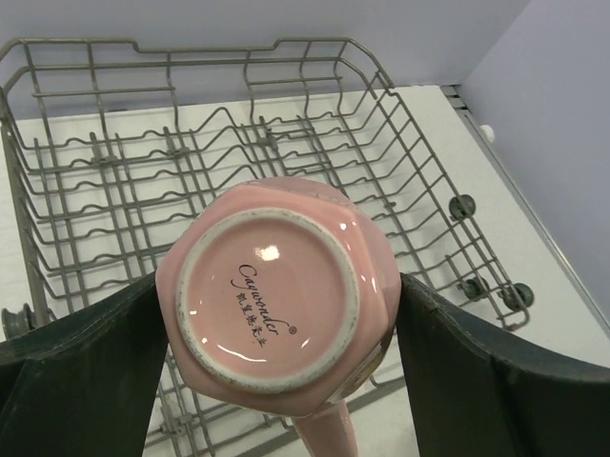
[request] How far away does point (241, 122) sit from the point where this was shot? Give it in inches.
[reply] Roughly 21.9 inches.
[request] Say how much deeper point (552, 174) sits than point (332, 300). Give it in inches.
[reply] About 23.1 inches.
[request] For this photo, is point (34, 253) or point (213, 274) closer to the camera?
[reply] Should be point (213, 274).
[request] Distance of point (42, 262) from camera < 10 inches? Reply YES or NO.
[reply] NO
